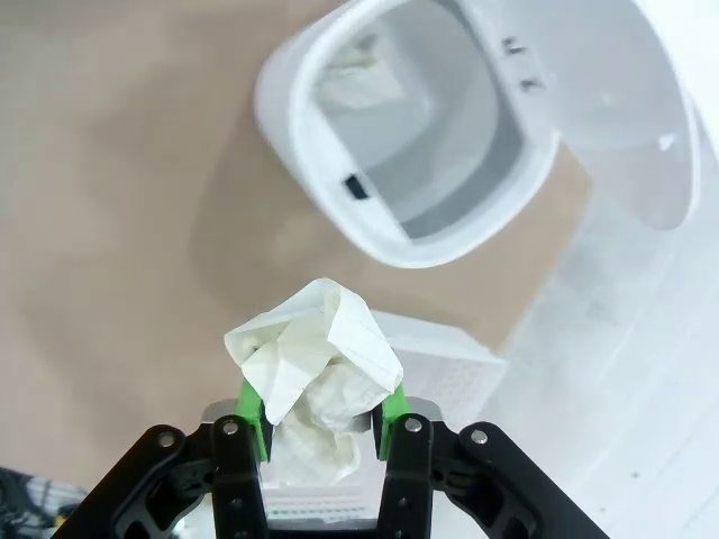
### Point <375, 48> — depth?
~25.2 cm

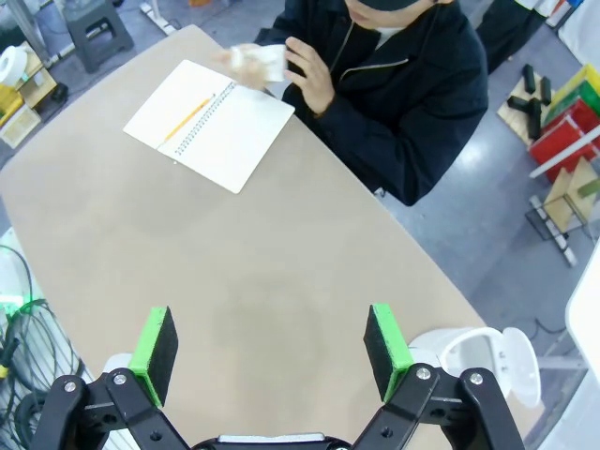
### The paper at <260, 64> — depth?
~54.8 cm

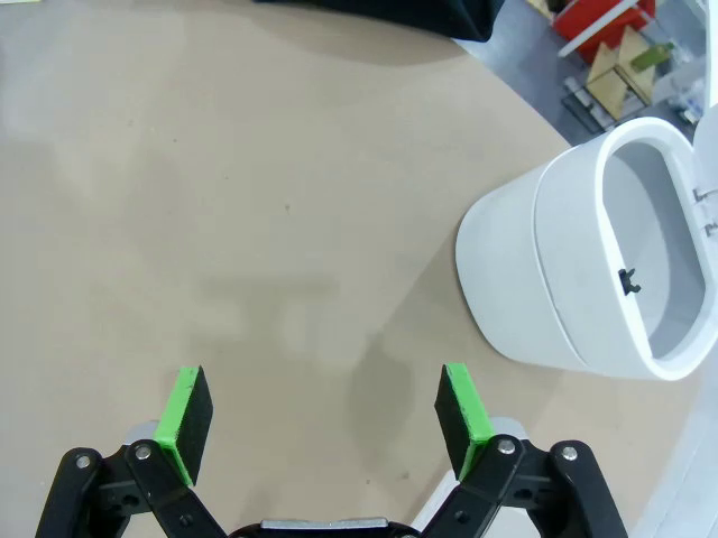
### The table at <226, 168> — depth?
~24.4 cm

